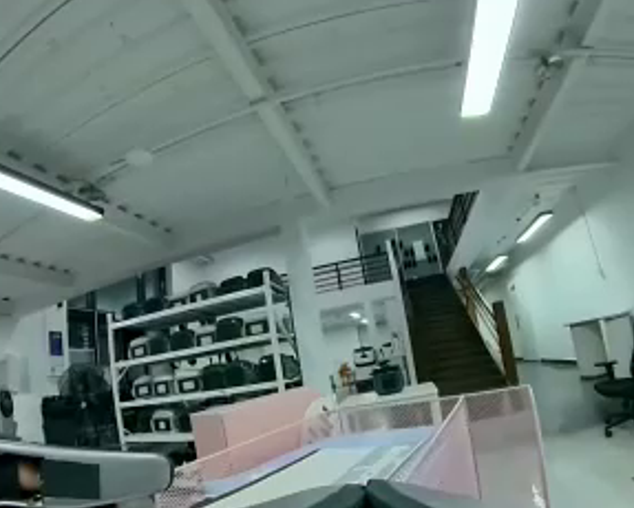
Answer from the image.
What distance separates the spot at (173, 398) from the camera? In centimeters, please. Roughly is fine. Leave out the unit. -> 299
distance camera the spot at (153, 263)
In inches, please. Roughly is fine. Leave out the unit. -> 156
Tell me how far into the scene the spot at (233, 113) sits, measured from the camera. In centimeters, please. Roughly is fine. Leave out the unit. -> 217
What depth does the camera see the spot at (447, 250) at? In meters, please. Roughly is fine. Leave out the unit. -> 4.75
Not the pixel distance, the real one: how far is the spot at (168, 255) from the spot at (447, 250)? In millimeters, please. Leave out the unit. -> 3759
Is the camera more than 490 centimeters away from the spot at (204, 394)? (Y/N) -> N
